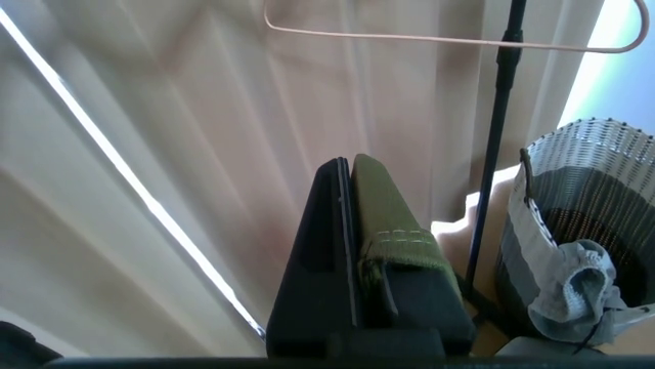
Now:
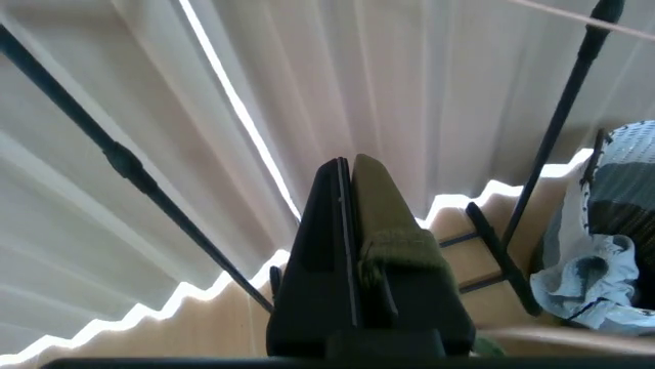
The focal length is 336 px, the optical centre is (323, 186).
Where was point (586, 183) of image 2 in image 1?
[531, 199]
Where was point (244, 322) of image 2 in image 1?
out of view
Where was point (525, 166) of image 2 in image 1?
[456, 199]
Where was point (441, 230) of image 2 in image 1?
hidden
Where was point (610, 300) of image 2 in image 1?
[611, 308]
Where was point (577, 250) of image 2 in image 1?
[557, 266]
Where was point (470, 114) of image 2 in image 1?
[402, 163]
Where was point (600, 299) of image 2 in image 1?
[604, 310]
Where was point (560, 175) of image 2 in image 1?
hidden
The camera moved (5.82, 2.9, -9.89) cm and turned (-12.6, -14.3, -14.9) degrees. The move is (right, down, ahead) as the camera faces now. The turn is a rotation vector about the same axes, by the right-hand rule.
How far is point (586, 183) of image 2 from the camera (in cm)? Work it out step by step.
Match in image 1: (531, 199)
Lens distortion: small
With the camera's turn undone = (531, 199) rotated by (12.6, 14.3, 14.9) degrees = (667, 197)
Shift in x = 667 - 586 = 81 px
Pixels from centre = 667 - 323 = 344 px
Depth = (focal length × move right - pixels from centre × move ahead) / shift = (336 × 5.82 - 344 × (-9.89)) / 81 = (1955.52 - (-3402.16)) / 81 = 5357.68 / 81 = 66.1 cm
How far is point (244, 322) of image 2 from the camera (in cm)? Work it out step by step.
Match in image 1: out of view, so can't triangulate
Depth ≈ 118.2 cm
